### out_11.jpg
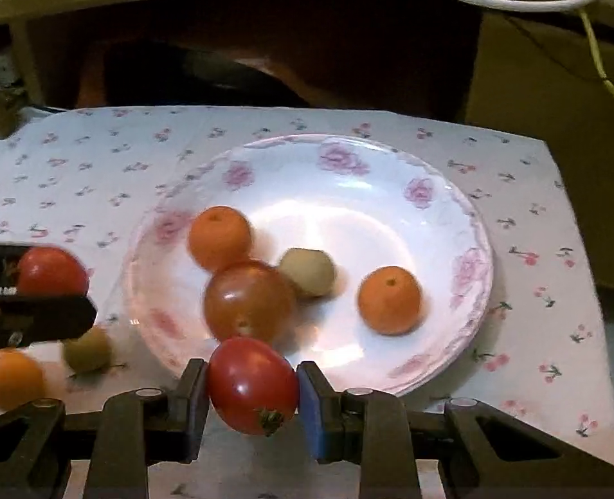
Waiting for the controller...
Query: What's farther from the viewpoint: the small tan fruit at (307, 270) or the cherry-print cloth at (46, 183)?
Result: the cherry-print cloth
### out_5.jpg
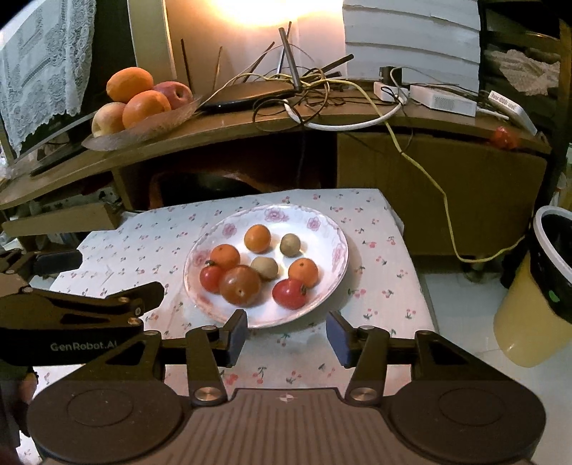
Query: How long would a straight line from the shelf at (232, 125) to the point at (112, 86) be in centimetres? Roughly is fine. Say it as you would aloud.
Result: twenty-six centimetres
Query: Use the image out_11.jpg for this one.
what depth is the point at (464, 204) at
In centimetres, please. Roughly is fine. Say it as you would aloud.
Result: twenty-five centimetres
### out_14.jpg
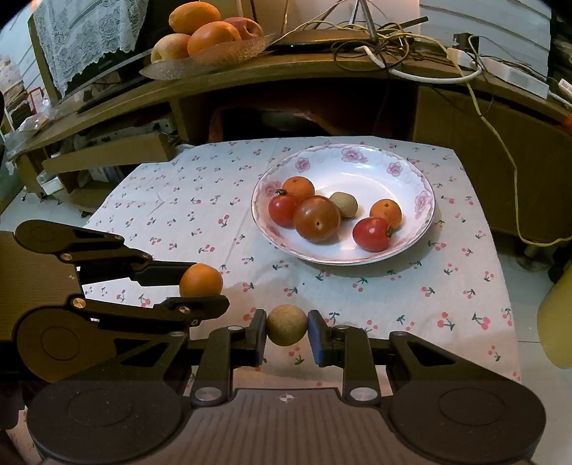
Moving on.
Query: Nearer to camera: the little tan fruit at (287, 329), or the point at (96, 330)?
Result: the point at (96, 330)
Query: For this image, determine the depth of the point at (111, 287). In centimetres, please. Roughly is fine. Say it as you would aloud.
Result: twenty-six centimetres
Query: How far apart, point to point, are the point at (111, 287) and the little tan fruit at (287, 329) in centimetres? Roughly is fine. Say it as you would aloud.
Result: twenty-four centimetres
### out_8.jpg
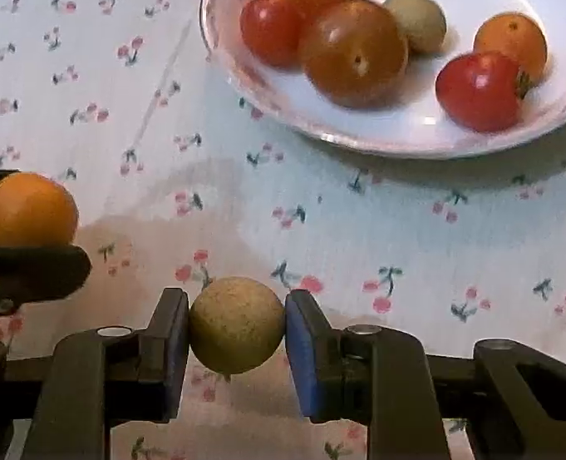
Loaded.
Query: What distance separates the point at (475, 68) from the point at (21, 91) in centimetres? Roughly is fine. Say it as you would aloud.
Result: twenty-one centimetres
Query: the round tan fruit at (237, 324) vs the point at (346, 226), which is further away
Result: the point at (346, 226)
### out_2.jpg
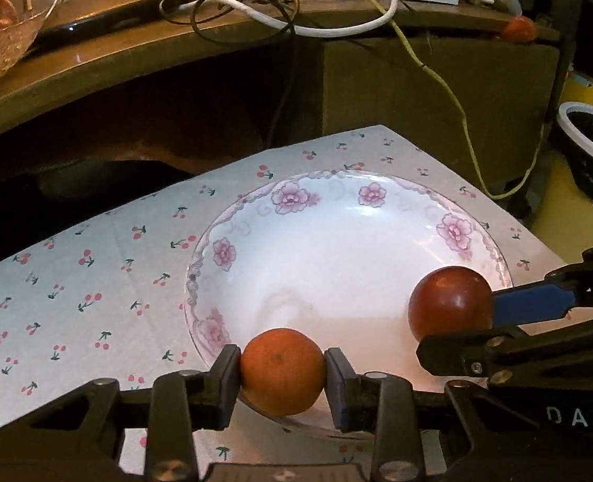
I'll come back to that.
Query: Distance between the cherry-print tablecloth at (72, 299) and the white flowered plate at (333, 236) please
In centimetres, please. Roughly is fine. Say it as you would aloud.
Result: eighteen centimetres
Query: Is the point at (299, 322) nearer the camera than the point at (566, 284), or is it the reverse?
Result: the point at (566, 284)
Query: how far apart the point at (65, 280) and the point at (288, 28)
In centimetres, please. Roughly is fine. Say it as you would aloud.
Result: twenty-five centimetres
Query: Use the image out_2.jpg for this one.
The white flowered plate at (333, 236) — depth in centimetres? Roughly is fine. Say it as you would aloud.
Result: twenty-six centimetres
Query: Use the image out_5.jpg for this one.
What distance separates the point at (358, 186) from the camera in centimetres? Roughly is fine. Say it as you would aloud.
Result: forty-two centimetres
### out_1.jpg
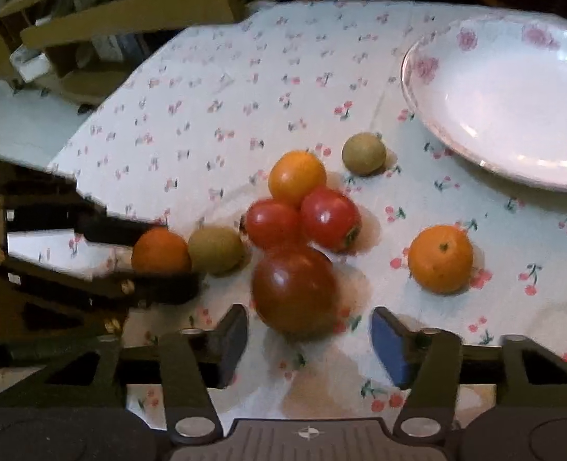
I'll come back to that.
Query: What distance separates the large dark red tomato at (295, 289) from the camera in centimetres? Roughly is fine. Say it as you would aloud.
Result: fifteen centimetres
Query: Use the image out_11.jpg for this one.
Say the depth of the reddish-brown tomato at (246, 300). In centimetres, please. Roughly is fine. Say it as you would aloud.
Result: twenty centimetres
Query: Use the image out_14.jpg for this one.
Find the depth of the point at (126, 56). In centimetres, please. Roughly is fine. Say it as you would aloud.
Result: forty-eight centimetres
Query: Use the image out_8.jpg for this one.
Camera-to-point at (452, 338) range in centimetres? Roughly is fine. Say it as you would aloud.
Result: nineteen centimetres
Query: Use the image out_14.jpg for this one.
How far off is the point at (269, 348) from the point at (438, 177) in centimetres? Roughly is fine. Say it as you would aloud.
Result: twenty-eight centimetres
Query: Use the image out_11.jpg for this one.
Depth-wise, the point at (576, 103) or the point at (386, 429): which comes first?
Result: the point at (386, 429)
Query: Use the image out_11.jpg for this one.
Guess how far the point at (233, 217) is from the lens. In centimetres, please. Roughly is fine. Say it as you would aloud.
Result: twenty-four centimetres
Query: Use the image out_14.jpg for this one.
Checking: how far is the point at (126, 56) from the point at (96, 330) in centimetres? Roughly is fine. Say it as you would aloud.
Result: seventy-nine centimetres
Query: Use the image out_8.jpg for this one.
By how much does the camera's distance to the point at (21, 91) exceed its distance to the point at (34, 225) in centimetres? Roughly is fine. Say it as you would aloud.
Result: eleven centimetres
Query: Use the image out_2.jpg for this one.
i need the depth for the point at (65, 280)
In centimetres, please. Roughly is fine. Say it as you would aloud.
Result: twenty-five centimetres
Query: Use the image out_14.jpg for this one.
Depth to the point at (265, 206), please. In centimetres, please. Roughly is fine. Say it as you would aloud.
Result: twenty-seven centimetres
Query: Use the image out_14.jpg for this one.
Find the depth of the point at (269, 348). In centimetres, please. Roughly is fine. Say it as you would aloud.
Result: nineteen centimetres
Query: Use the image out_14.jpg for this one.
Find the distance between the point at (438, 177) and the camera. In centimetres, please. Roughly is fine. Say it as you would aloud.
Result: twenty-nine centimetres
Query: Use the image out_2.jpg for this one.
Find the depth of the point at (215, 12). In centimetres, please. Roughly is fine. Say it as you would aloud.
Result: twenty-eight centimetres
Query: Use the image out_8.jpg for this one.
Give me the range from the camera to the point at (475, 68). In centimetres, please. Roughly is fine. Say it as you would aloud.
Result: twenty-one centimetres
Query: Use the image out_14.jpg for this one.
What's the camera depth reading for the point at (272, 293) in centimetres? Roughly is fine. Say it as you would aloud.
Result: twenty-three centimetres
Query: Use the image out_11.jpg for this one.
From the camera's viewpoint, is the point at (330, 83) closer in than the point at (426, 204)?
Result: no
